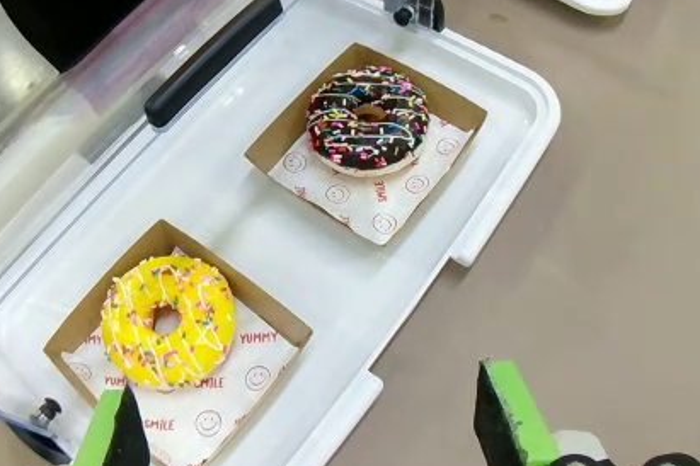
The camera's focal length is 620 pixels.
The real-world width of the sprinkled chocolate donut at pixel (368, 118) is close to 9.1 centimeters.
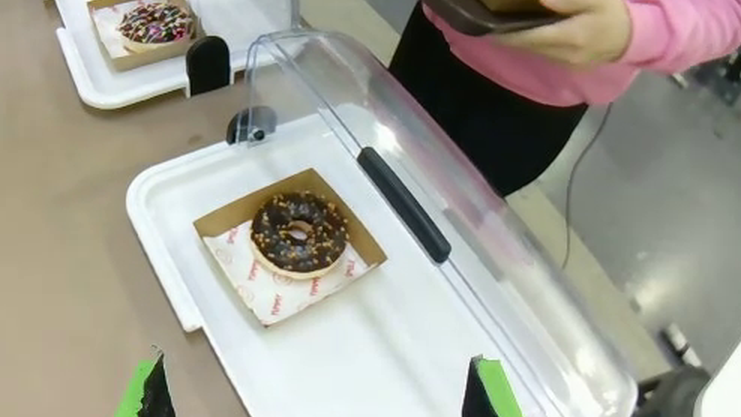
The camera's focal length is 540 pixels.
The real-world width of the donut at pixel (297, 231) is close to 9.2 centimeters.
